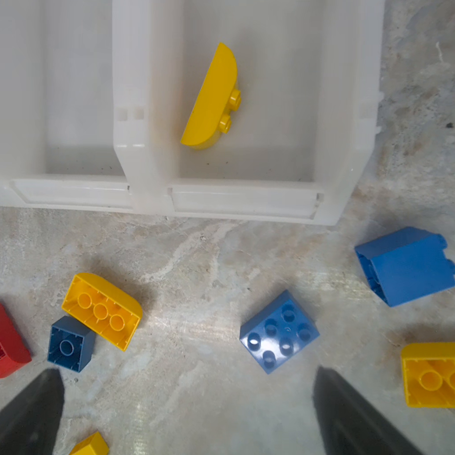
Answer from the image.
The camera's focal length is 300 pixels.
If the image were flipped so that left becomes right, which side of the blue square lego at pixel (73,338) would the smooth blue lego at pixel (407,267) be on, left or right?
left
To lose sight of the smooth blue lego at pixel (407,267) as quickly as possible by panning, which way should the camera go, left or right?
left
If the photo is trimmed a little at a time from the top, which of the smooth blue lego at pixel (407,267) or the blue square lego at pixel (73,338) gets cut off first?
the smooth blue lego
